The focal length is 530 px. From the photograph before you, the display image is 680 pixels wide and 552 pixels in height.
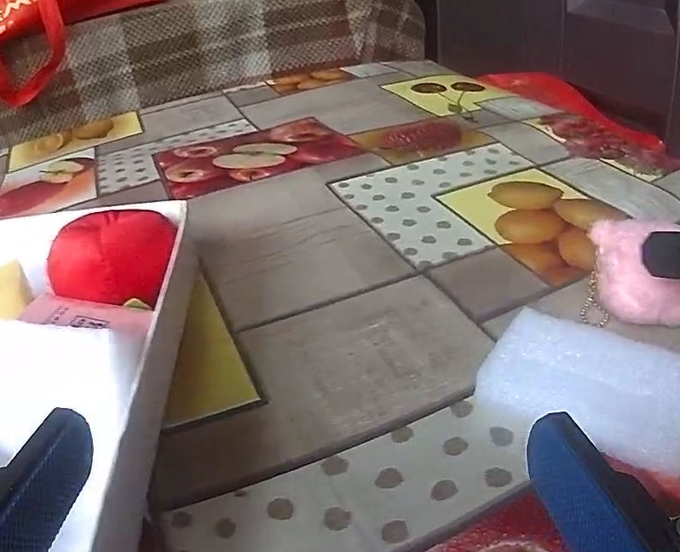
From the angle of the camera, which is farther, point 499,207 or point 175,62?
point 175,62

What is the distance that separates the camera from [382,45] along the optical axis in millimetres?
727

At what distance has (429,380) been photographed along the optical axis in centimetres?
21.3

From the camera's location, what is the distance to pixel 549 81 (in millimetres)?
786

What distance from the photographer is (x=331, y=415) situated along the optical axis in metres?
0.20

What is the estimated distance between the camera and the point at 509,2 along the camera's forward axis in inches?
31.00

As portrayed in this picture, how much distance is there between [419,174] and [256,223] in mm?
129

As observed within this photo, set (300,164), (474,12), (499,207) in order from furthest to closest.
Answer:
(474,12)
(300,164)
(499,207)

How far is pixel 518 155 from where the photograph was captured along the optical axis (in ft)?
1.31

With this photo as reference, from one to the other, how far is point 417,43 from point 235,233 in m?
0.60

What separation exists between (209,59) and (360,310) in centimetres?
56.2

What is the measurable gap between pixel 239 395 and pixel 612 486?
16.0 cm

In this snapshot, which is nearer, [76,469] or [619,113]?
[76,469]

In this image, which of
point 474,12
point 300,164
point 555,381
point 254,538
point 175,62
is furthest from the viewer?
point 474,12

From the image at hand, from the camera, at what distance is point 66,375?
0.16 metres

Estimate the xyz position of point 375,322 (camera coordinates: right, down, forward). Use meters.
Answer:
(0.017, 0.022, 0.246)

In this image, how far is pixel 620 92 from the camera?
682 millimetres

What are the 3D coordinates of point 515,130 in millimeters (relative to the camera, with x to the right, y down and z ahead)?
(158, -130, 442)

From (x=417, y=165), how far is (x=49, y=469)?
347 mm

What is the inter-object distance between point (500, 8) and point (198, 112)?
1.861 feet

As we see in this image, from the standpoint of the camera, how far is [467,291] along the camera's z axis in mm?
264

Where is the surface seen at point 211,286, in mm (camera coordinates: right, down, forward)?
(-68, 6, 275)
